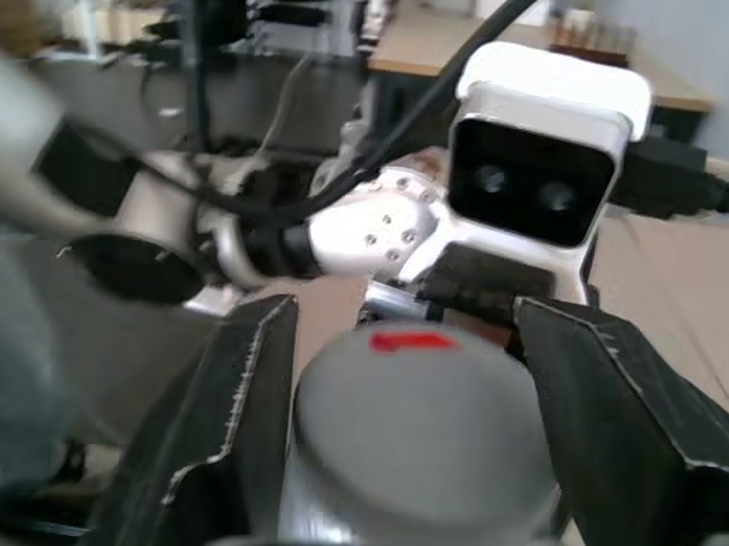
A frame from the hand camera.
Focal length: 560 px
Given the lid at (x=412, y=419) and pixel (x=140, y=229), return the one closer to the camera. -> lid at (x=412, y=419)
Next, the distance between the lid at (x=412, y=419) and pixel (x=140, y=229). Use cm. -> 20.9
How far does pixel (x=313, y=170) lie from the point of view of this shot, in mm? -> 272
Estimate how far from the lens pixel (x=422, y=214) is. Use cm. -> 24.6
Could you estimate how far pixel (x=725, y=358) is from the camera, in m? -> 0.478
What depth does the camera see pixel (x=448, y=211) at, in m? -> 0.168
